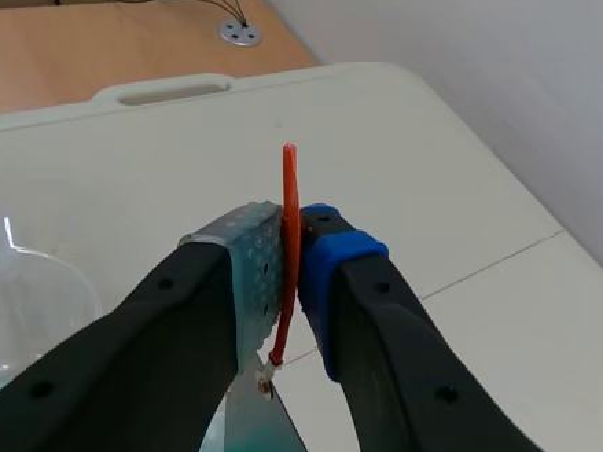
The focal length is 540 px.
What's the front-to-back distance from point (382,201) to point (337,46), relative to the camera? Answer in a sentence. Point (337,46) is 42.9 cm farther back.
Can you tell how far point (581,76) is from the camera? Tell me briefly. Around 55.1 cm.
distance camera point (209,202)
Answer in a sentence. The camera is 41.7 cm from point (209,202).
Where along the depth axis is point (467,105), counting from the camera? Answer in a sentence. The depth is 69.4 cm.
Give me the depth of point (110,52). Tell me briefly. About 83.5 cm from the camera.
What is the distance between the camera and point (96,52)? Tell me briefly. 83.1 cm or so.
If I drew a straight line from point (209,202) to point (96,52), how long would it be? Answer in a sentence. I get 53.8 cm.
